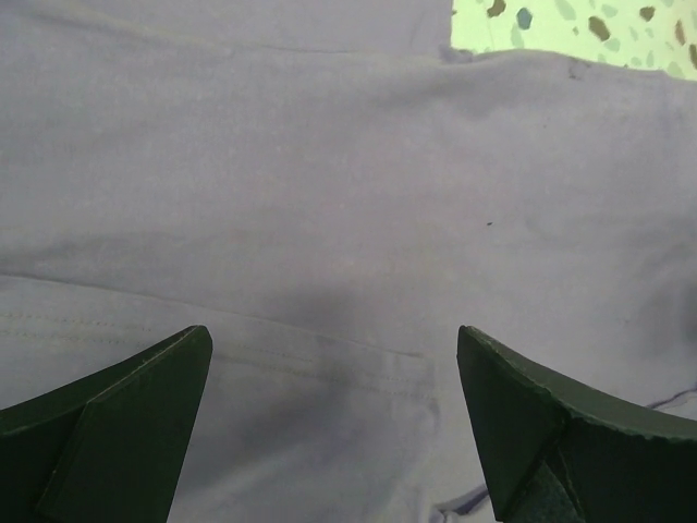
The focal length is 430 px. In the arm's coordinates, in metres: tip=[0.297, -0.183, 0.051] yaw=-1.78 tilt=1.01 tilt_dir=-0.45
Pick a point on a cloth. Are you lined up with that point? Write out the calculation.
Cloth: pixel (381, 196)
Where the gripper would land if lowered straight down: (299, 331)
Offset right in the image ≈ 0.039 m
Offset up in the image ≈ 0.066 m
Image right, in the arm's axes = (cos(yaw), sin(yaw)) = (cos(-1.78), sin(-1.78)) = (-0.208, -0.978)
Image up, in the arm's axes = (-sin(yaw), cos(yaw)) = (0.978, -0.208)
Move = offset right * image right + offset up * image up = 0.039 * (-0.208, -0.978) + 0.066 * (0.978, -0.208) = (0.056, -0.052) m
New position = tip + move = (0.297, -0.183) + (0.056, -0.052) = (0.353, -0.235) m
Length of the move = sqrt(0.056^2 + (-0.052)^2) = 0.076 m
Lined up (within 0.02 m)? 0.076 >= 0.02, so no
